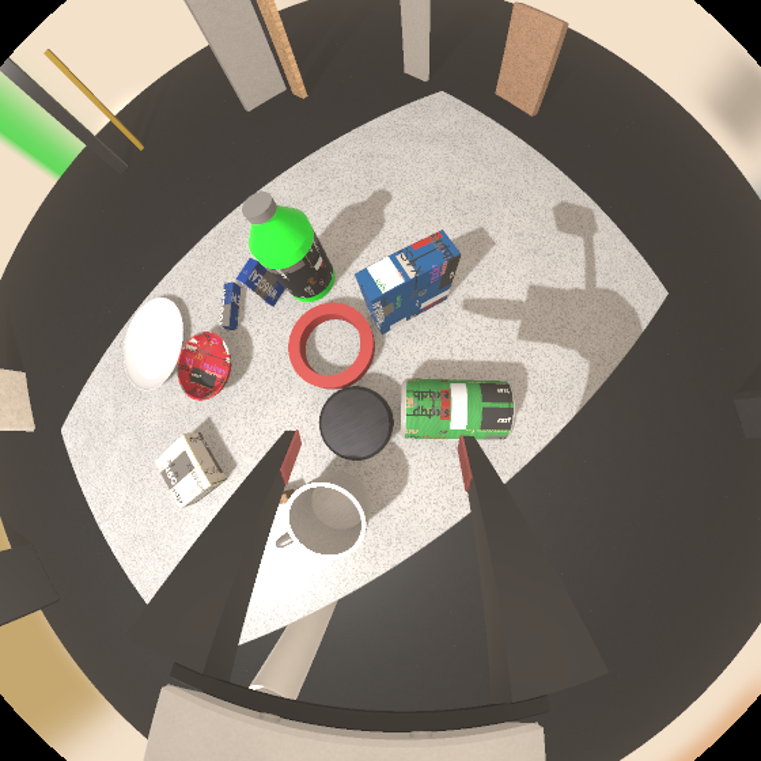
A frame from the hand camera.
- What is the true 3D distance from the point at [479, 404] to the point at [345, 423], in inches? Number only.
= 5.8
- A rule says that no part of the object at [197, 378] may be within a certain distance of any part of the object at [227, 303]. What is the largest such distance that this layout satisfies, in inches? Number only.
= 0.5
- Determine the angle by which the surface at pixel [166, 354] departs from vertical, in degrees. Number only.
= 89
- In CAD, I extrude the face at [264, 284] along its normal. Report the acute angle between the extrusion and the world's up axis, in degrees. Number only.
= 90
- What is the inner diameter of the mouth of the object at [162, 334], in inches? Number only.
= 6.1
